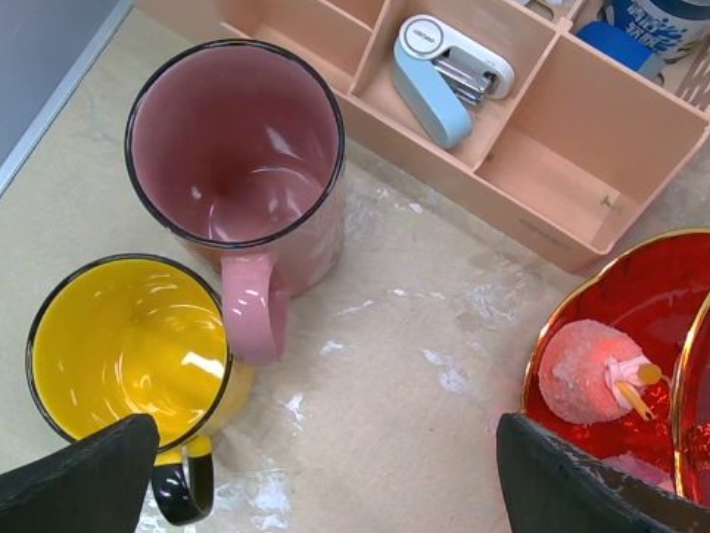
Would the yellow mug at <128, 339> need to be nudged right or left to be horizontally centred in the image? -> Right.
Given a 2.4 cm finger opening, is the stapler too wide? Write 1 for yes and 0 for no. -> 1
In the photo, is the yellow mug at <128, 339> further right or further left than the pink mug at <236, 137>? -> Left.
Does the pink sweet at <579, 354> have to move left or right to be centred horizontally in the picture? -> Left.
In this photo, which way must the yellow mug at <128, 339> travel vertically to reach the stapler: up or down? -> Up.
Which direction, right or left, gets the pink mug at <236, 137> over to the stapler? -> Right.
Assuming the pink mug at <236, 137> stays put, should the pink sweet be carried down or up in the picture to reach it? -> Up.
